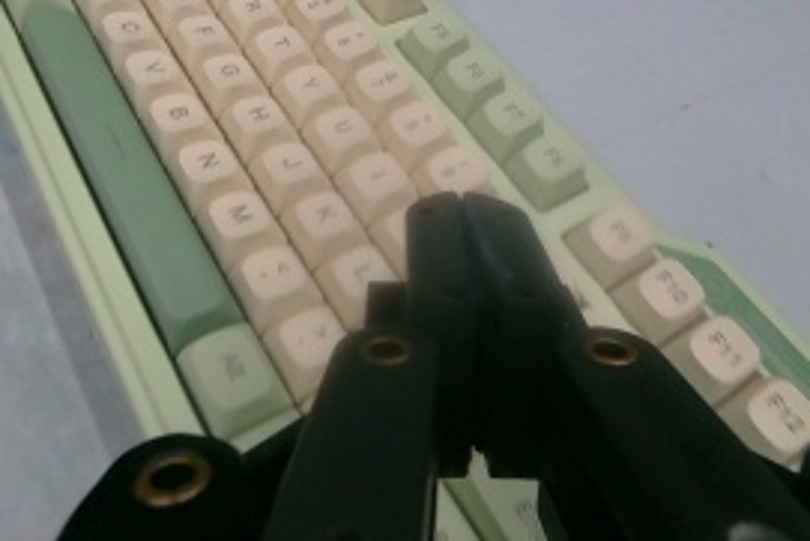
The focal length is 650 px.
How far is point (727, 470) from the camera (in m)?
0.06
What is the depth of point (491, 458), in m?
0.08
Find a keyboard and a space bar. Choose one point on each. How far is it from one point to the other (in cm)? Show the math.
Keyboard: pixel (252, 91), depth ≈ 18.8 cm
Space bar: pixel (192, 306), depth ≈ 14.6 cm
Offset across the image ≈ 5.7 cm
Depth offset = 18.8 − 14.6 = 4.2 cm
Distance = √(offset across the image² + depth offset²) = √(5.7² + 4.2²) = 7.1 cm
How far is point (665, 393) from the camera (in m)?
0.07
